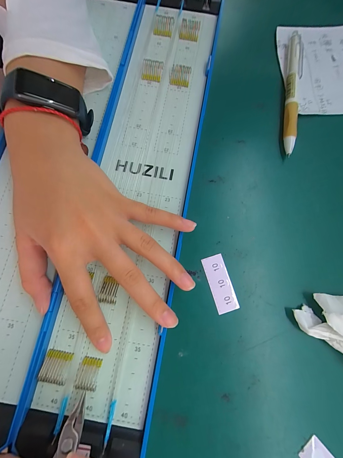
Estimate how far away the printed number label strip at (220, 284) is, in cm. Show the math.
Edges: (210, 256), (229, 312)
Physical size across the line of sight ≈ 4.9 cm
Size in the image = √((229 - 210)² + (312 - 256)²) = 59 px
Focal length ≈ 220 px
Depth = focal length · physical size / size in the image = 220 · 4.9 / 59 = 18.3 cm
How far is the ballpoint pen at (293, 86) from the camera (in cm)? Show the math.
Edges: (297, 31), (287, 156)
Physical size across the line of sight ≈ 12.5 cm
Size in the image = √((297 - 287)² + (156 - 31)²) = 125 px
Depth = focal length · physical size / size in the image = 220 · 12.5 / 125 = 22.0 cm
